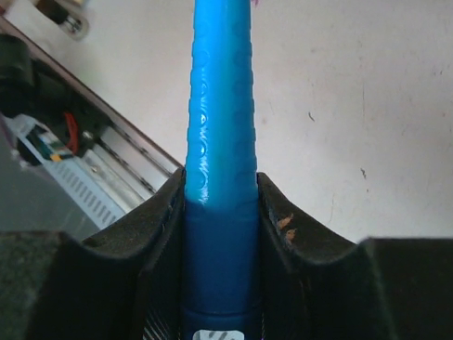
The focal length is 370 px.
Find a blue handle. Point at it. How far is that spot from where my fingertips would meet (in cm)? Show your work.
Where the fingertips would meet: pixel (223, 178), depth ≈ 14.9 cm
Blue handle: pixel (221, 267), depth ≈ 10.0 cm
Forward = object depth − fingertip depth = 10.0 − 14.9 = -4.9 cm
Right of the fingertips ≈ 0.0 cm
Down from the fingertips ≈ 1.8 cm
Total distance = √(forward² + right² + down²) = √((-4.9)² + 0.0² + 1.8²) = 5.2 cm
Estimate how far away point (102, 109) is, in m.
0.53
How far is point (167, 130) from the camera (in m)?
0.48
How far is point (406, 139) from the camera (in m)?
0.37
